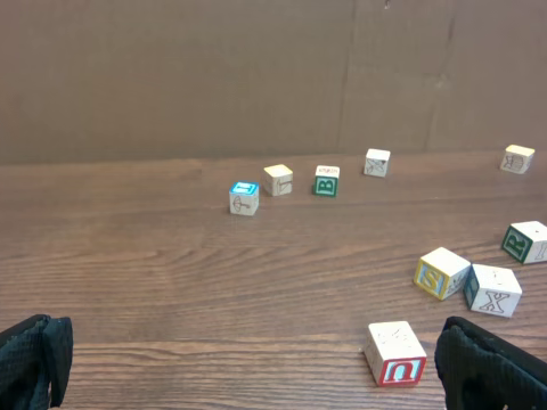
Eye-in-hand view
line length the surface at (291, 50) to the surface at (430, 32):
19.8 cm
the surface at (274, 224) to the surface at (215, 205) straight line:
8.6 cm
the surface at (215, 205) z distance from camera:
47.2 cm
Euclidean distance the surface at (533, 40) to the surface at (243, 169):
45.8 cm
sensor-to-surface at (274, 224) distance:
43.5 cm
